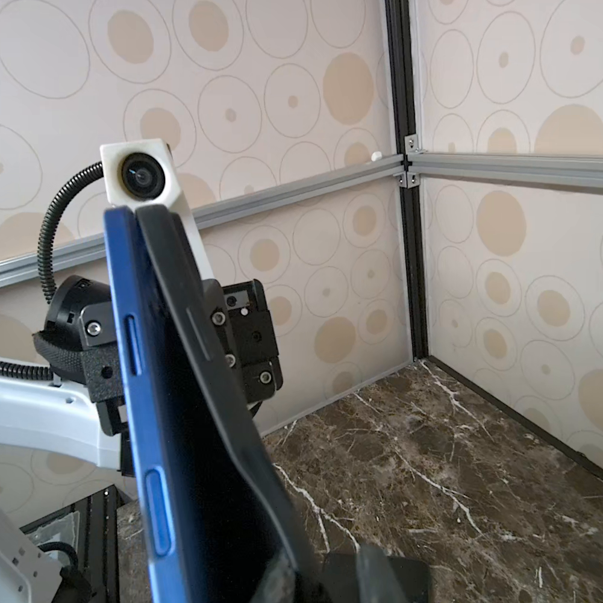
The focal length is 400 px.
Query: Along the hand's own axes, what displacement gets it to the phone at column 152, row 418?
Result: Approximately 0.041 m left, 0.028 m up and 0.017 m forward.
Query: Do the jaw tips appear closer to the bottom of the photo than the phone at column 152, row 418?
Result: Yes.
